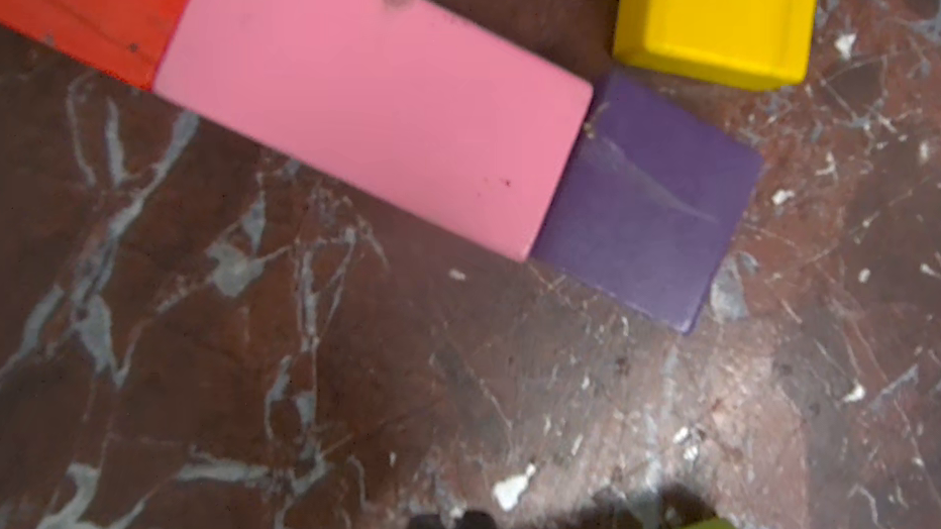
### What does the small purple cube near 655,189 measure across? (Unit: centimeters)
3 cm

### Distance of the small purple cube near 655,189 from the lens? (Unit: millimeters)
107 mm

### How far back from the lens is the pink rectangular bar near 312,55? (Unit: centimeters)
10 cm

